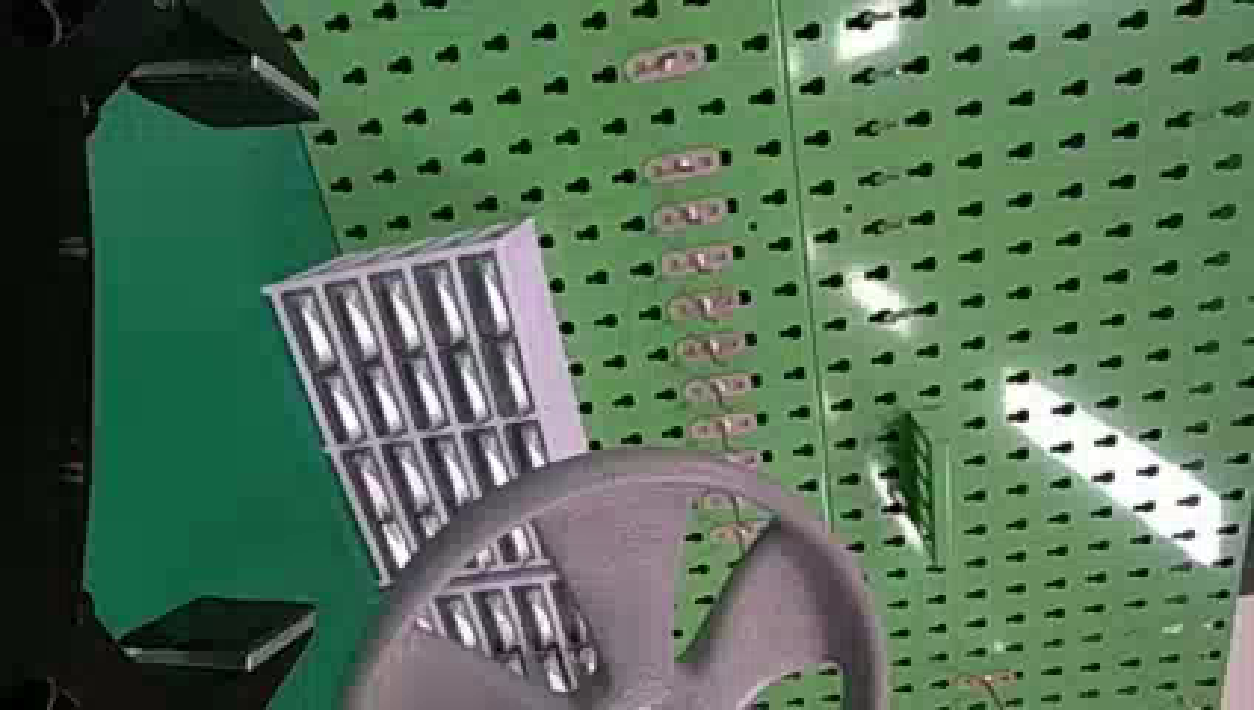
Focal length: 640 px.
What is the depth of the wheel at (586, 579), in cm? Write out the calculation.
Physical span ≈ 23.5 cm
Endpoints: (397, 579), (862, 579)
Apparent span = 862 - 397 = 465 px
Distance from the camera = focal length · physical span / apparent span = 640 · 23.5 / 465 = 32.3 cm
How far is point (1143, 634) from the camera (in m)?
0.830
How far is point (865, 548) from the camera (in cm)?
79.8
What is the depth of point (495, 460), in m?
0.601
